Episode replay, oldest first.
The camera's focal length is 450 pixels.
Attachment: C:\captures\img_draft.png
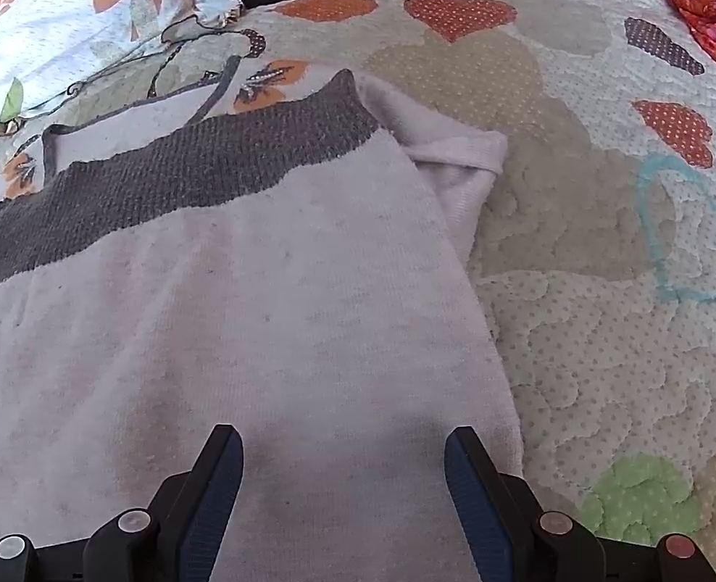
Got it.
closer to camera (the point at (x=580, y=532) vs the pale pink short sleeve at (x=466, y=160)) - the point at (x=580, y=532)
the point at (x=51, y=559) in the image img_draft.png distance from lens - 5.9 cm
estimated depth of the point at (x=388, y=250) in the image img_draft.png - 15.2 cm
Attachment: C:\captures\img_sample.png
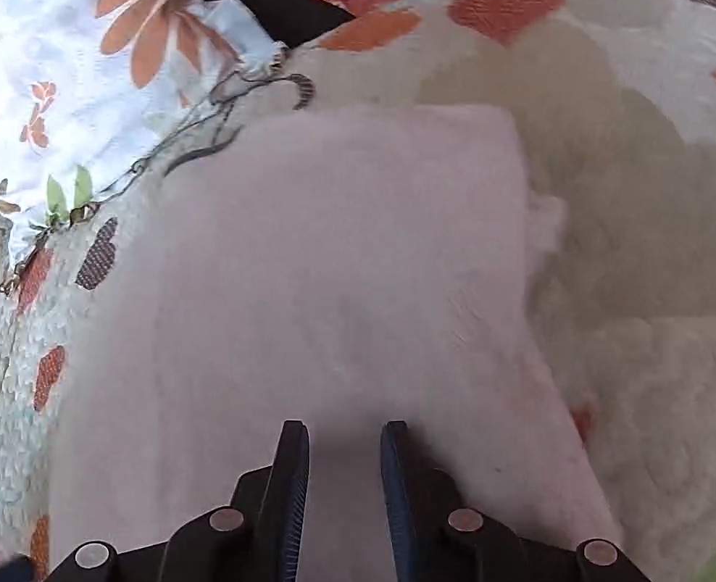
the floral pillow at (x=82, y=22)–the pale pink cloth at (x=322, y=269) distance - 37.4 cm
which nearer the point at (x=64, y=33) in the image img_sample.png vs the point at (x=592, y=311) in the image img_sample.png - the point at (x=592, y=311) in the image img_sample.png
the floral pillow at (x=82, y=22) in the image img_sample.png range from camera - 30.1 cm
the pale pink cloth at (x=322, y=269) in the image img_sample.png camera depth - 15.8 cm
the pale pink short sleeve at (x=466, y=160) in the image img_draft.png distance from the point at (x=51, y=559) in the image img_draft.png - 19.2 cm
